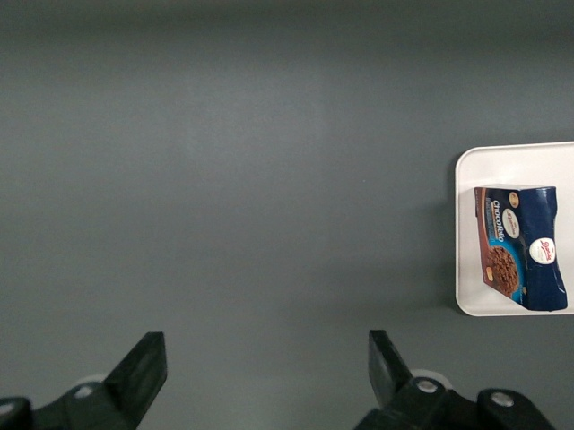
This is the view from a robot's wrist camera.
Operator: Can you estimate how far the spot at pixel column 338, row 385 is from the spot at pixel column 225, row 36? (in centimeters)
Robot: The distance is about 59.7 centimetres.
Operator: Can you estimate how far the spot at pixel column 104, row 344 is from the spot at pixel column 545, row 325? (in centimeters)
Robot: The distance is about 73.6 centimetres.
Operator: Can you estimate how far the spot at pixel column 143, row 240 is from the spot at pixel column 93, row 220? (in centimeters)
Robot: The distance is about 8.9 centimetres.
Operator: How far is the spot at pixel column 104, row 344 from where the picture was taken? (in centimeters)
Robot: Its depth is about 60.1 centimetres.
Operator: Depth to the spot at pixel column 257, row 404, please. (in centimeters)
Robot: It's about 60.6 centimetres away.
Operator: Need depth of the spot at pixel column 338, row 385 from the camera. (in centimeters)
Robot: The depth is 59.3 centimetres.
